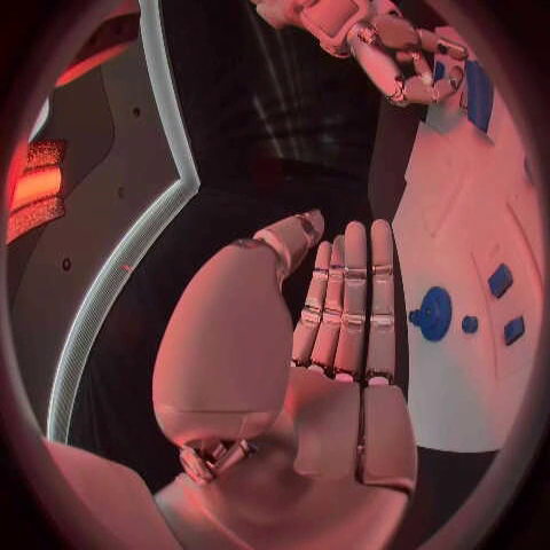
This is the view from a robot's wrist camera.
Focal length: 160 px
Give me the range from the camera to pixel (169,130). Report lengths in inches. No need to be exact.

Roughly 42 inches

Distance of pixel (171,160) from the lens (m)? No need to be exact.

Roughly 1.16 meters

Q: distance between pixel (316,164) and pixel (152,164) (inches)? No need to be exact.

Roughly 56 inches

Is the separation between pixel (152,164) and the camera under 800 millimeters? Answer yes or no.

No

